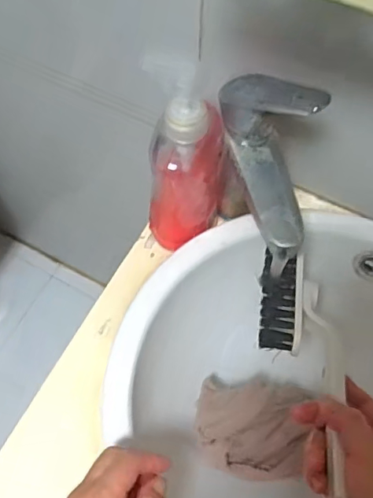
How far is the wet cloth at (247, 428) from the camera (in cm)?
49.7
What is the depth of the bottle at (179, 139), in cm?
48.1
